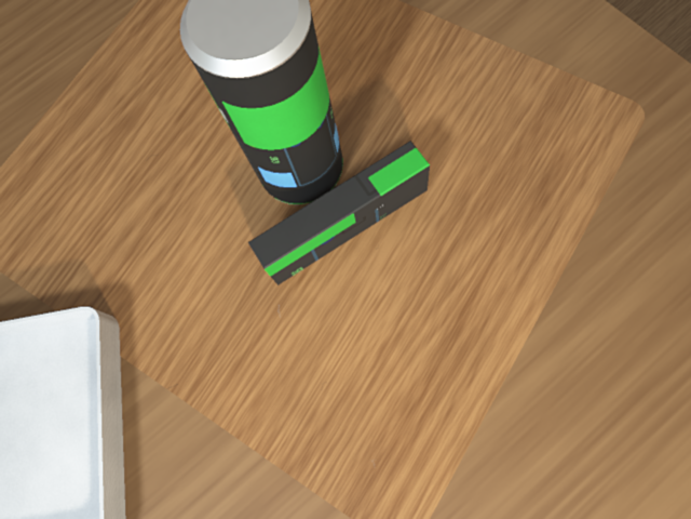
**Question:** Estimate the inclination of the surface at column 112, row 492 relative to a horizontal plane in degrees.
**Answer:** 90

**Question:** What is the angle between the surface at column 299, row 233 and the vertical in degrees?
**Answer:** 90

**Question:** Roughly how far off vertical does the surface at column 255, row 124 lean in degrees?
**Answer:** 0

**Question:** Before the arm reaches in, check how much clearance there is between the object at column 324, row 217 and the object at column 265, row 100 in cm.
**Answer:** 1.2

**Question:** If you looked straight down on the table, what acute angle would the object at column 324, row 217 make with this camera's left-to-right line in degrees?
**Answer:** 32

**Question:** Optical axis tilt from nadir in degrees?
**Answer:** 18

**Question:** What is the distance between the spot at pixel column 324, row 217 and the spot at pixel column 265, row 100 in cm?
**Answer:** 8.2

